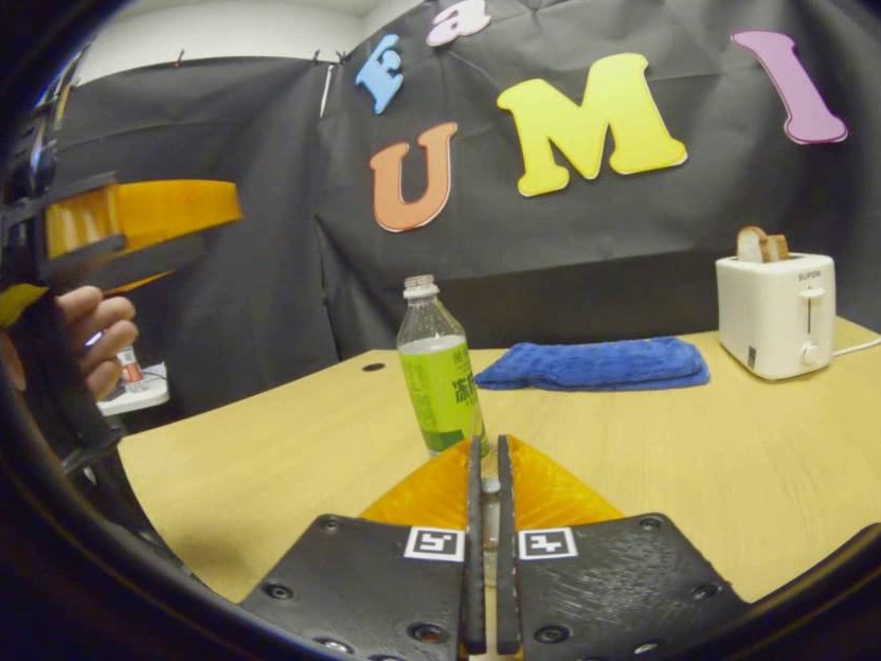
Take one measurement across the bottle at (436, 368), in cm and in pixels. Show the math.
Actual size ≈ 5.5 cm
Edge pixels: (404, 375), (469, 362)
Apparent size = sqrt((469 - 404)^2 + (375 - 362)^2) = 66 px
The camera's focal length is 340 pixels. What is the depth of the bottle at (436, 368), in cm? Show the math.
Distance = focal length * actual size / apparent size = 340 * 5.5 / 66 = 28.3 cm
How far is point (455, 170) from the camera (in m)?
0.77
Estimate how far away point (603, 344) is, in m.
0.57
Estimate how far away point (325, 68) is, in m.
1.05
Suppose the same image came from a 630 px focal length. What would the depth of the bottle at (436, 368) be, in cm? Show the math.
Distance = focal length * actual size / apparent size = 630 * 5.5 / 66 = 52.5 cm
